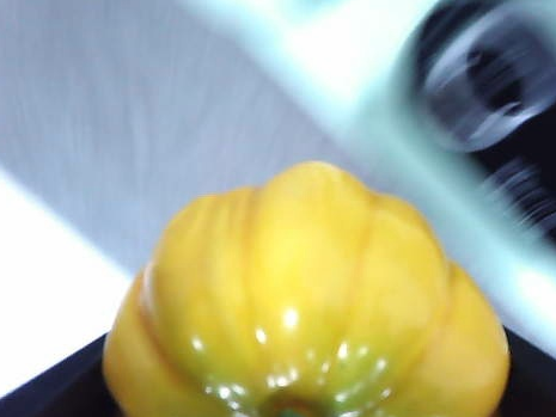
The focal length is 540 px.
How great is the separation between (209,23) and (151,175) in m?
0.077

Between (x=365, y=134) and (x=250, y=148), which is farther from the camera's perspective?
(x=250, y=148)

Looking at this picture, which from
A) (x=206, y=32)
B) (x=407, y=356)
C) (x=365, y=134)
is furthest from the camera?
(x=206, y=32)

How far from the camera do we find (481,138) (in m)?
0.170

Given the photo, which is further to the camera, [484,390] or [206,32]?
[206,32]

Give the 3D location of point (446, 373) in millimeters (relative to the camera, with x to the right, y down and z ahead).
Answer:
(28, 27, 89)

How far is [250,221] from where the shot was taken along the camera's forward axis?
98 millimetres

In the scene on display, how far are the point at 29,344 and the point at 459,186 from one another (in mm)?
252

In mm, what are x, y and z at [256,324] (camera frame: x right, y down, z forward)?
(-3, 19, 87)

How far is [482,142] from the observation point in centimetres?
17.2

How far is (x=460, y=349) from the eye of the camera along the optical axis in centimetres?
9.1

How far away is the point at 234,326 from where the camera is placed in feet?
0.287

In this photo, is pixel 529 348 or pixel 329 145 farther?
pixel 329 145

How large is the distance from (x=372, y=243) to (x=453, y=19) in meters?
0.096

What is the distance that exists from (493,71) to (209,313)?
11.5 cm

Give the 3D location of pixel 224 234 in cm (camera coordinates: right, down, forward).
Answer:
(-1.0, 0.5, 9.7)

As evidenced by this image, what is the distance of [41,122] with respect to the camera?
264mm

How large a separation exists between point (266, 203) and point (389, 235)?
0.024 metres

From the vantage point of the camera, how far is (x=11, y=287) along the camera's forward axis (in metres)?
0.300

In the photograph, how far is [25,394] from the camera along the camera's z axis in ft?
0.297

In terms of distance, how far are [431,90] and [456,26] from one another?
2.0 centimetres

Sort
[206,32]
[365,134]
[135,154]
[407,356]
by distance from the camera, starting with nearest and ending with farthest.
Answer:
1. [407,356]
2. [365,134]
3. [206,32]
4. [135,154]

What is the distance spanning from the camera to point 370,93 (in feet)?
0.584
